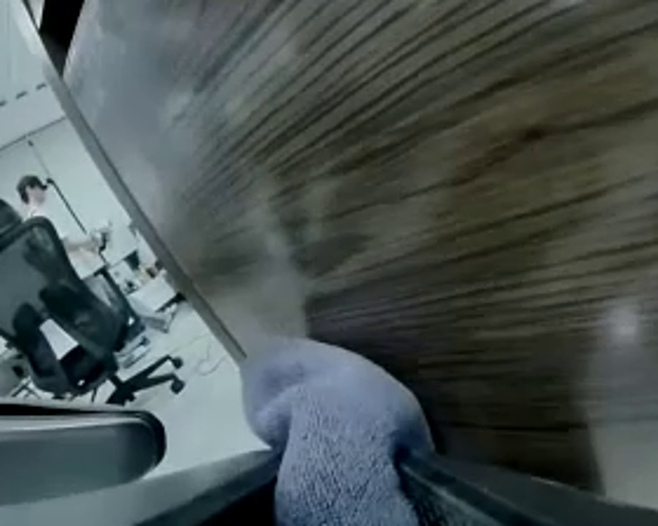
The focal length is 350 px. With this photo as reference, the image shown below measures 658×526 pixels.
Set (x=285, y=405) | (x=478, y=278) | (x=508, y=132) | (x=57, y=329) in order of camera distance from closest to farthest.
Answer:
(x=508, y=132)
(x=478, y=278)
(x=285, y=405)
(x=57, y=329)

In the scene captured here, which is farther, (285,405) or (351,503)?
(285,405)

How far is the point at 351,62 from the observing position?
2.61 inches

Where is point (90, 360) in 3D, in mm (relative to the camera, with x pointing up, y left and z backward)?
(-402, 1009, -1315)

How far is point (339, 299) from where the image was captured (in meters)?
0.109

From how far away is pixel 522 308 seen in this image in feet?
0.244

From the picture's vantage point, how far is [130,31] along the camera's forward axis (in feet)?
0.308

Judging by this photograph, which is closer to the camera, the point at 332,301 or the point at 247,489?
the point at 247,489

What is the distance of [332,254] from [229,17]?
67mm

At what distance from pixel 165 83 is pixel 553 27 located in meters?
0.102

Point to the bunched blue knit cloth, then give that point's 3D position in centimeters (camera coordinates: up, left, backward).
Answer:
(337, 480), at (-5.1, -0.2, -7.5)

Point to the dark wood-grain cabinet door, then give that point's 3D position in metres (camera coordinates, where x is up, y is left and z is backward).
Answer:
[602,151], at (0.019, -0.046, -0.049)

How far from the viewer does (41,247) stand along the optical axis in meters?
1.206

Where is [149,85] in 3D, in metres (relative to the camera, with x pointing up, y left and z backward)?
(0.058, 0.059, -0.103)

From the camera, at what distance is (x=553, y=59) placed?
0.047m

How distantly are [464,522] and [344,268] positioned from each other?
0.071m

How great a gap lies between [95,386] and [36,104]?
356.4 cm

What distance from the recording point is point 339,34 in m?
0.064

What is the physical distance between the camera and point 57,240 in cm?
125.4
